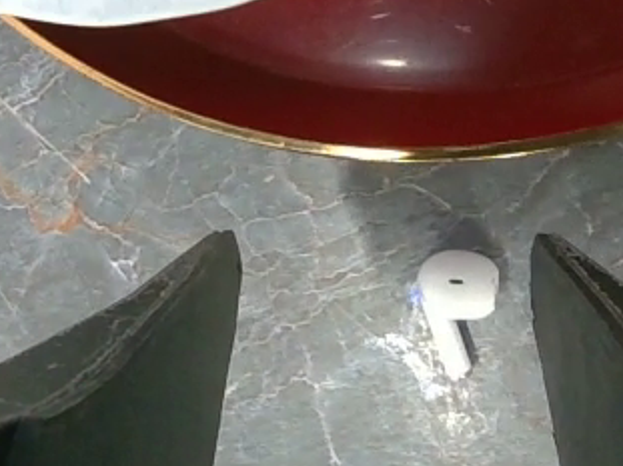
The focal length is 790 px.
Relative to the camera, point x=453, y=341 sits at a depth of 7 inches.
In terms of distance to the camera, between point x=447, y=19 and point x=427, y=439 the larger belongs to point x=427, y=439.
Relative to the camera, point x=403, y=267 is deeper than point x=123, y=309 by 3 inches.
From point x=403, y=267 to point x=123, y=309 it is 3 inches.
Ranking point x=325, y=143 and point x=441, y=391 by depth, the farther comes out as point x=441, y=391.
